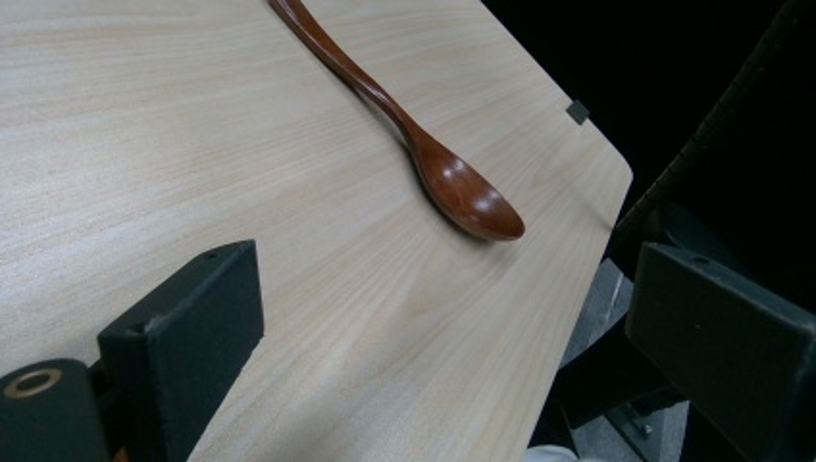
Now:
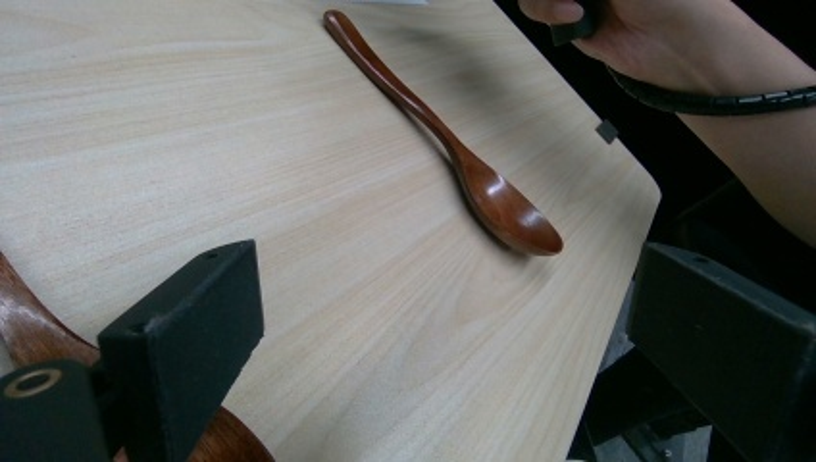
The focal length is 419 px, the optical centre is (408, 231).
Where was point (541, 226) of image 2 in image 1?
[503, 210]
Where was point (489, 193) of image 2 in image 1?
[448, 177]
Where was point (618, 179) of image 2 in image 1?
[588, 161]
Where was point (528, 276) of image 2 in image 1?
[489, 262]
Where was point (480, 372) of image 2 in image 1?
[433, 366]
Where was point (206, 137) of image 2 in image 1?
[122, 122]
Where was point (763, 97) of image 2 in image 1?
moved
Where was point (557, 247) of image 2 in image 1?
[518, 232]
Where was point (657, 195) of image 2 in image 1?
[628, 176]
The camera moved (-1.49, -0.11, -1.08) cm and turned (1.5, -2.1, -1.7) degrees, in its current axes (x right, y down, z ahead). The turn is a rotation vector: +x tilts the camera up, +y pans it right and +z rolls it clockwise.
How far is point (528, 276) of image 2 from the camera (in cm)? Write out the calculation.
In image 1: (489, 262)
Lens distortion: small
With the camera's turn undone = (489, 262) rotated by (-1.5, 2.1, 1.7) degrees = (504, 276)
Shift in x = 504 - 528 = -24 px
Pixels from centre = 504 - 408 = 96 px
Depth = (focal length * move right - pixels from centre * move ahead) / shift = (419 * (-1.49) - 96 * (-1.08)) / (-24) = (-624.31 - (-103.68)) / (-24) = -520.63 / (-24) = 21.7 cm
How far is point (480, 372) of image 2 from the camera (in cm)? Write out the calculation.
In image 1: (433, 366)
Lens distortion: small
With the camera's turn undone = (433, 366) rotated by (-1.5, 2.1, 1.7) degrees = (445, 380)
Shift in x = 445 - 480 = -35 px
Pixels from centre = 445 - 408 = 37 px
Depth = (focal length * move right - pixels from centre * move ahead) / shift = (419 * (-1.49) - 37 * (-1.08)) / (-35) = (-624.31 - (-39.96)) / (-35) = -584.35 / (-35) = 16.7 cm
